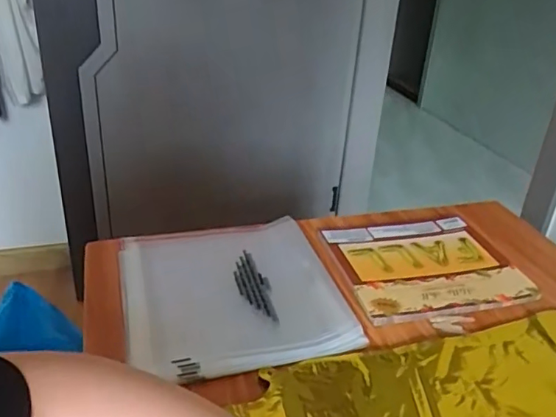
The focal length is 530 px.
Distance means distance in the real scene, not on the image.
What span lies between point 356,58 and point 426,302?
1108mm

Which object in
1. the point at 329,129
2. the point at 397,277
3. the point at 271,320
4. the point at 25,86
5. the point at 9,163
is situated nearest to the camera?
the point at 271,320

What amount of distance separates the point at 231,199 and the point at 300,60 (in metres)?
0.647

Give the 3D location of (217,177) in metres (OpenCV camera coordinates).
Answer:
(-0.211, -0.107, 1.866)

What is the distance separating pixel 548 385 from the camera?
44.2 cm

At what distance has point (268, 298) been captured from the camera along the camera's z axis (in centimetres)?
52.1

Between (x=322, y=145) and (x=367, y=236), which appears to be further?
(x=322, y=145)

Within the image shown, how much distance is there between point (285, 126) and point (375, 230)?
112.6cm

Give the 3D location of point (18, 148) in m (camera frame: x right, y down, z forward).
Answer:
(-0.752, -0.174, 1.552)

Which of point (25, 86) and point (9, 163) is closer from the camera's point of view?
point (25, 86)

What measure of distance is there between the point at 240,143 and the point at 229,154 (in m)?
0.062

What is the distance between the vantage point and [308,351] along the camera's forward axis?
0.456 meters

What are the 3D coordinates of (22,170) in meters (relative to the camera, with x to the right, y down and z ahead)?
(-0.762, -0.113, 1.601)

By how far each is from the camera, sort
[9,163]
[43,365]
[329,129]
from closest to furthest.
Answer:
[43,365] < [9,163] < [329,129]

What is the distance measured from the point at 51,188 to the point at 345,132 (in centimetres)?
95.3

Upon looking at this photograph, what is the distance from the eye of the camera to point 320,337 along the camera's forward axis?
46.2 cm

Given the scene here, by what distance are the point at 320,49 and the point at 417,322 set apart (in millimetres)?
1078

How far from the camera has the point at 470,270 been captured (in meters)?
0.576

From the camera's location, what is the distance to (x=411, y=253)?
23.55 inches

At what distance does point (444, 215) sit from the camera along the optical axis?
0.687 metres

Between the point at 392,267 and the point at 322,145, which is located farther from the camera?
the point at 322,145

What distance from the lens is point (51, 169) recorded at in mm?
1610

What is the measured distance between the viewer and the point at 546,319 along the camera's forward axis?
20.28 inches
